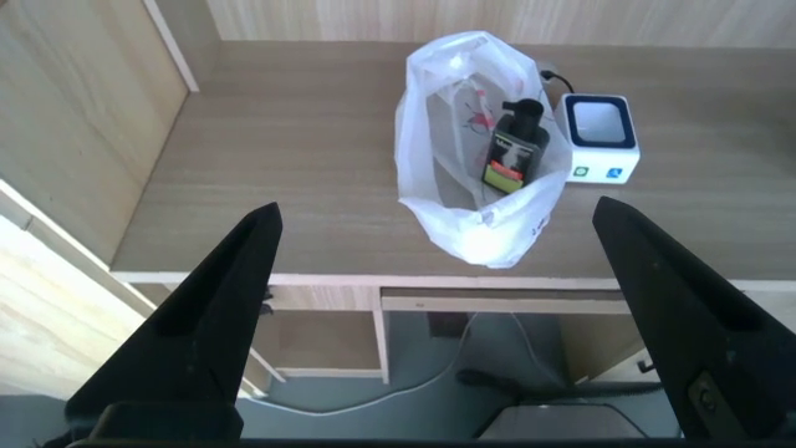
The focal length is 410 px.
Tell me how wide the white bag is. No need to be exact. 213 millimetres
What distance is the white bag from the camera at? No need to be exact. 593 millimetres
